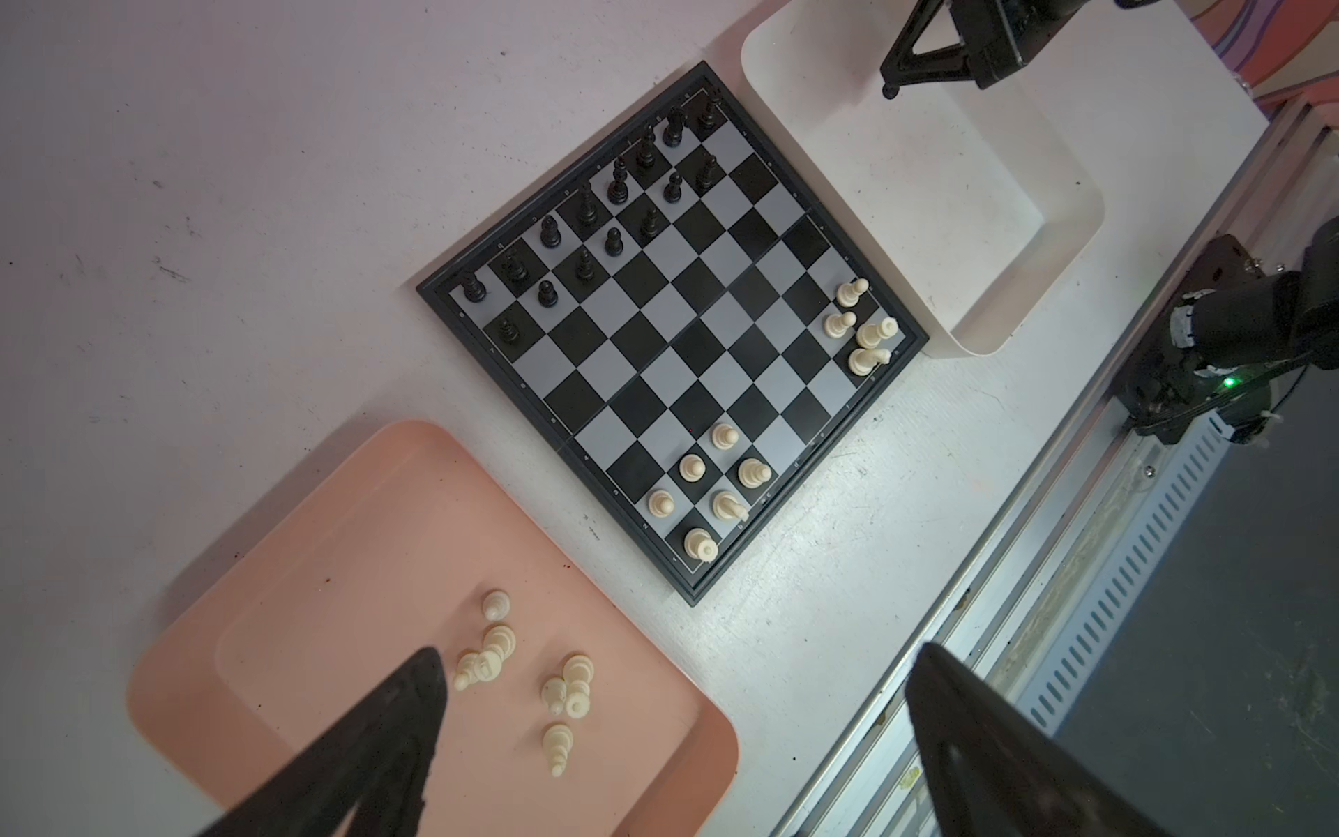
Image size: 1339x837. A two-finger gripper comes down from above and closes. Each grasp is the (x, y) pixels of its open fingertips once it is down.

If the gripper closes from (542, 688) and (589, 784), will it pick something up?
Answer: No

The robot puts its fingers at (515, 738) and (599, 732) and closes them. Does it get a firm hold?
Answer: Yes

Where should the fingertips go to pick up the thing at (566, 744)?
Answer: [[513, 746], [600, 735]]

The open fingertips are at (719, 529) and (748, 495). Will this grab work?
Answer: Yes

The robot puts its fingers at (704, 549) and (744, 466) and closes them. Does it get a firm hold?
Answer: No

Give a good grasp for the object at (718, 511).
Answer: [[699, 511], [750, 502]]

